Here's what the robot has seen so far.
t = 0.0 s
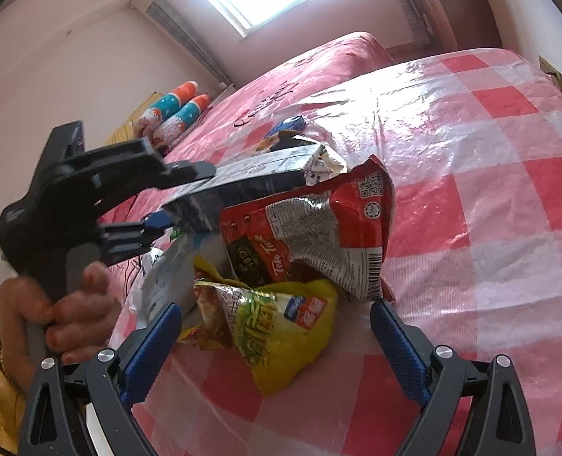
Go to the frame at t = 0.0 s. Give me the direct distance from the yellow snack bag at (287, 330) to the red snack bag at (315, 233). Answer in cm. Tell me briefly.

About 4.9 centimetres.

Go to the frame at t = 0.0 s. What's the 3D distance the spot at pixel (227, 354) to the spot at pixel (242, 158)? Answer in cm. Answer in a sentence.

It comes to 28.2 centimetres.

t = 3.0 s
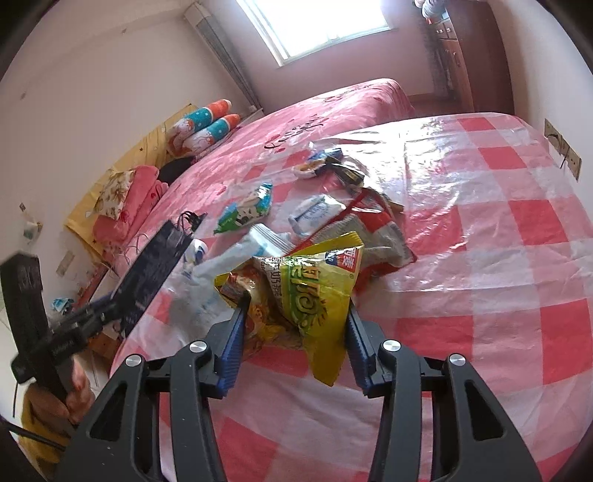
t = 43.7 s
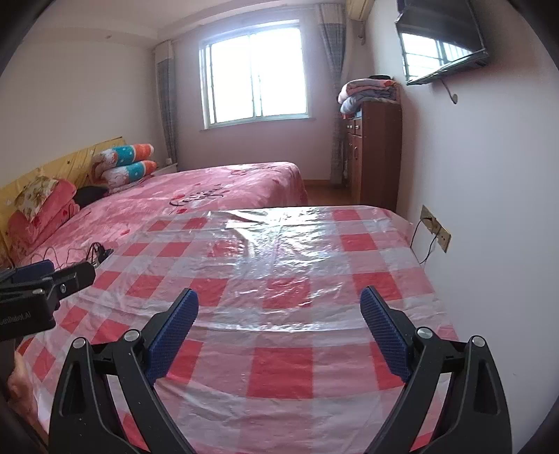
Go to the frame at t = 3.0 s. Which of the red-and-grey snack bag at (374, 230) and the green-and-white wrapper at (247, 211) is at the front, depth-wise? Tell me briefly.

Looks like the red-and-grey snack bag.

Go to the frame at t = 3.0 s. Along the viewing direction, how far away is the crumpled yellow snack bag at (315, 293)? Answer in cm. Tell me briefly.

Somewhere near 10.0 centimetres.

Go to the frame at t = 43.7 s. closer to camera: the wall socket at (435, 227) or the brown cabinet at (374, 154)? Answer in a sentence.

The wall socket is closer to the camera.

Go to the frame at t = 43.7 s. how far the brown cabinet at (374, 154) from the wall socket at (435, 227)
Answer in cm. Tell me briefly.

Approximately 73.0 centimetres.

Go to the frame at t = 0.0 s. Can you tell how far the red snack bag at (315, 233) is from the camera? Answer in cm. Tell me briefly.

Approximately 11.7 centimetres.

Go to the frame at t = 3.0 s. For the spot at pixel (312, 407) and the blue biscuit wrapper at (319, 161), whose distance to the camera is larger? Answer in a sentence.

The blue biscuit wrapper at (319, 161) is deeper.

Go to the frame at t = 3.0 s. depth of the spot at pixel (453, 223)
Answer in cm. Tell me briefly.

About 16.9 centimetres.

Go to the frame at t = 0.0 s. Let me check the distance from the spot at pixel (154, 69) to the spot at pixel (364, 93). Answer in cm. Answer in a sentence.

That's roughly 295.1 centimetres.

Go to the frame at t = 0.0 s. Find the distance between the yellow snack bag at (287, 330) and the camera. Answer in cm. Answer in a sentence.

The camera is 10.9 centimetres from the yellow snack bag at (287, 330).

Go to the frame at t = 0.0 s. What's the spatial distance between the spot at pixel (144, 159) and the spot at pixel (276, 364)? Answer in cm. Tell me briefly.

Around 14.3 centimetres, point to point.

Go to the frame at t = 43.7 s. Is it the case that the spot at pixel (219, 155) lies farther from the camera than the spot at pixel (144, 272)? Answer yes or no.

yes

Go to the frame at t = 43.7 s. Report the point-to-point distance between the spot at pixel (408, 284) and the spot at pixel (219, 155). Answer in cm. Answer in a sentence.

I'd say 285.7 centimetres.

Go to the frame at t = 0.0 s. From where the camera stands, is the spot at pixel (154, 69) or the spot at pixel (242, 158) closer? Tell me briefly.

Closer: the spot at pixel (242, 158)

